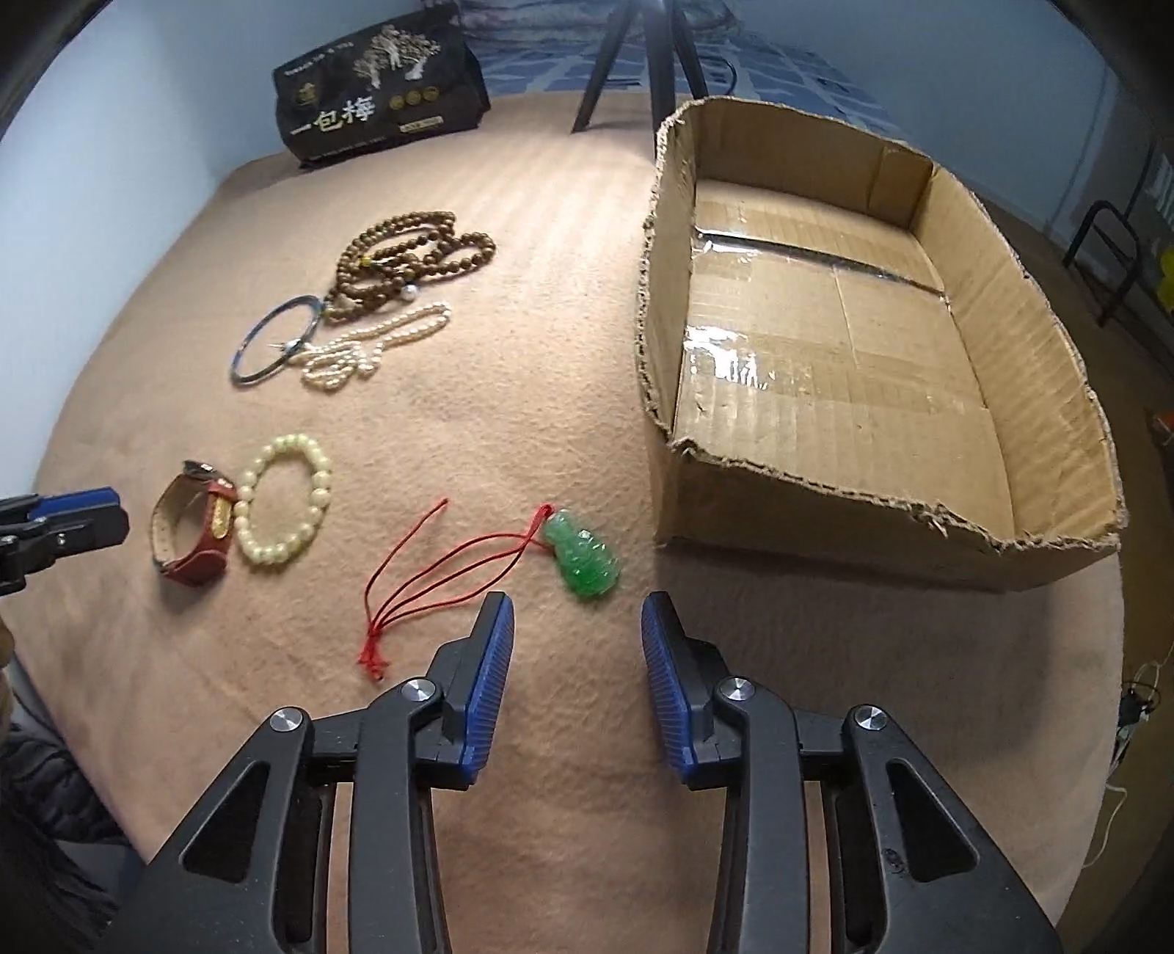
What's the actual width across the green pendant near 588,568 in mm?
15
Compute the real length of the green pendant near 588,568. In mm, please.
30
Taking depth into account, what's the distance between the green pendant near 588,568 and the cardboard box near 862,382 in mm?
132
